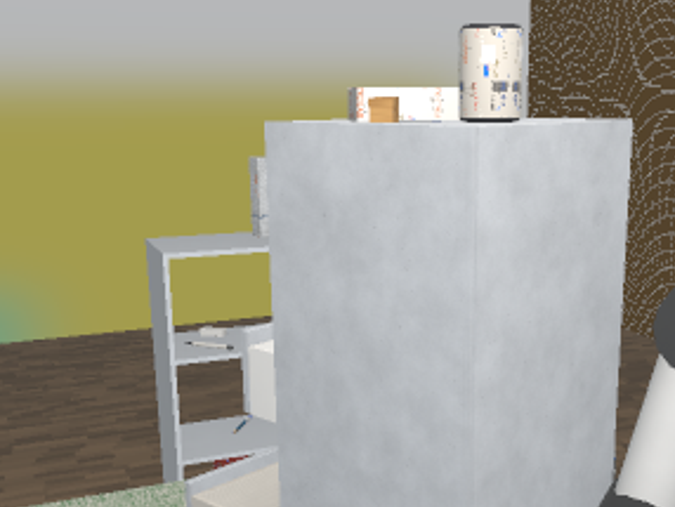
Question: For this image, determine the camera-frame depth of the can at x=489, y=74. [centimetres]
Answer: 107

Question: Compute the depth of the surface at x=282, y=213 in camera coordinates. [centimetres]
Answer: 115

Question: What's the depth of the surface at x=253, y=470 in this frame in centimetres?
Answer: 150

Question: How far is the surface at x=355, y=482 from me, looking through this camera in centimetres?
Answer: 112

